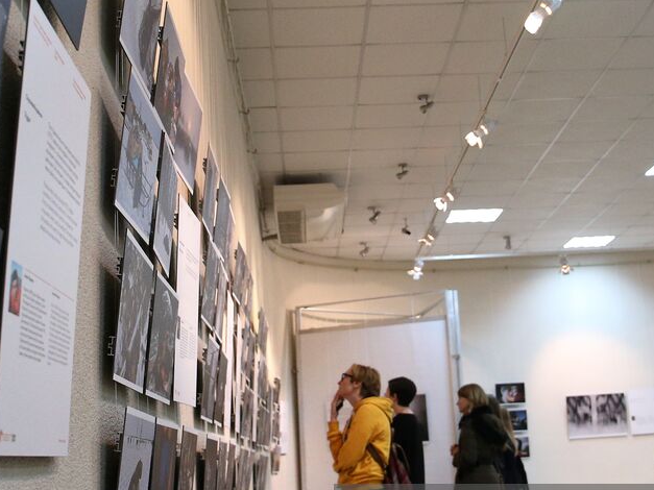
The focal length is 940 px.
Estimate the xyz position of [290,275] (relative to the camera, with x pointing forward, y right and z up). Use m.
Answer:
(13.50, -0.53, -0.43)

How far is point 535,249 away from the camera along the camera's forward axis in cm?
1499

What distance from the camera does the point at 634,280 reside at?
52.0ft

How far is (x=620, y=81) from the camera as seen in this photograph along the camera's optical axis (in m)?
7.95

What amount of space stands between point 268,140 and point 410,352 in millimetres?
4212

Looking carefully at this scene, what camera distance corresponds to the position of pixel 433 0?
20.7ft

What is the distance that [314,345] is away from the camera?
41.3ft

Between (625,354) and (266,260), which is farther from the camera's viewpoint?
(625,354)

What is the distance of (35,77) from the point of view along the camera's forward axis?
146 centimetres

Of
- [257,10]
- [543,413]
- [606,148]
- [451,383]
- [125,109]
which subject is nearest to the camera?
[125,109]

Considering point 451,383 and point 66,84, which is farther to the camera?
point 451,383

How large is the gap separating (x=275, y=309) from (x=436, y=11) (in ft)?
20.1

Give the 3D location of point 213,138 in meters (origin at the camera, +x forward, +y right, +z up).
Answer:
(5.01, -0.61, 0.58)

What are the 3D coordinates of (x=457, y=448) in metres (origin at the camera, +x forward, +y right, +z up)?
(8.06, 1.09, -1.70)

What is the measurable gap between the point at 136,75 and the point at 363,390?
4.17 metres

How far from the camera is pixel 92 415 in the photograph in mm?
1989

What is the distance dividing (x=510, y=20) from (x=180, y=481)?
470cm

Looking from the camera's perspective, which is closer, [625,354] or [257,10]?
[257,10]

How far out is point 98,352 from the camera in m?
2.06

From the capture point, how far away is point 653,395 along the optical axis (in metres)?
15.5

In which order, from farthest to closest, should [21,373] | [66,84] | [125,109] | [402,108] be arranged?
[402,108] > [125,109] > [66,84] > [21,373]

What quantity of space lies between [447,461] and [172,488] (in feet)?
31.1

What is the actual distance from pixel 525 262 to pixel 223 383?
11817 millimetres
